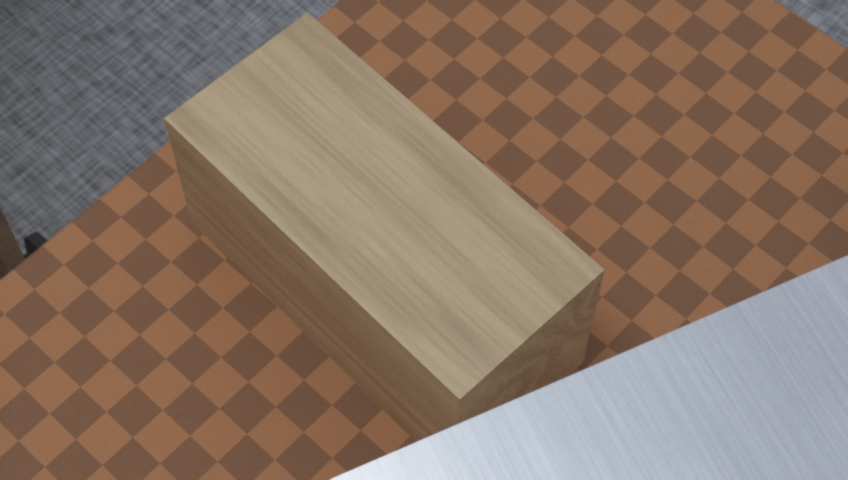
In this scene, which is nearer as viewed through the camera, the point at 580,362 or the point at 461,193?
the point at 461,193

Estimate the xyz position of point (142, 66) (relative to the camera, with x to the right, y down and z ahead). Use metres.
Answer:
(-0.319, -0.197, 1.703)

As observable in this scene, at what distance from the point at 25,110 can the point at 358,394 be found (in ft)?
4.21

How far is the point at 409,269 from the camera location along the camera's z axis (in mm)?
428

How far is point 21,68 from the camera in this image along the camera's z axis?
170.1 centimetres

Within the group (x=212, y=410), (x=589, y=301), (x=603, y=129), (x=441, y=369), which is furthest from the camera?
(x=603, y=129)

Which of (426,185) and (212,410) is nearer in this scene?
(426,185)

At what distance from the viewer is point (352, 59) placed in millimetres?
465

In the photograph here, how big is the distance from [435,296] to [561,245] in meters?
0.04

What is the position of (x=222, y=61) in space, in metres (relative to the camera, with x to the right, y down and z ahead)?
(-0.229, -0.203, 1.706)

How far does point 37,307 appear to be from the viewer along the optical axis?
0.49 m

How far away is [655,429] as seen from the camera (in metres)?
0.26

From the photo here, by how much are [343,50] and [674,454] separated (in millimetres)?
243

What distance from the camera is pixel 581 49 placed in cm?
54.4

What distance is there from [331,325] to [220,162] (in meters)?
0.06

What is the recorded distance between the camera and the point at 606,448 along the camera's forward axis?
25.3cm

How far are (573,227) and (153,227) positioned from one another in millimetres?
142

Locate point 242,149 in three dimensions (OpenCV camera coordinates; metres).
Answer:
(-0.054, -0.027, 0.448)

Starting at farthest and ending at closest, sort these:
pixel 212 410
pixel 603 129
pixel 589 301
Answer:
pixel 603 129
pixel 212 410
pixel 589 301

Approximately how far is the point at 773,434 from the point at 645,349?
2.6cm

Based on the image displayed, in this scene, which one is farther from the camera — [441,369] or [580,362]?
[580,362]

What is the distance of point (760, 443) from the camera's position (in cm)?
25.4

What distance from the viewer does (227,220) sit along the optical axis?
1.550 ft
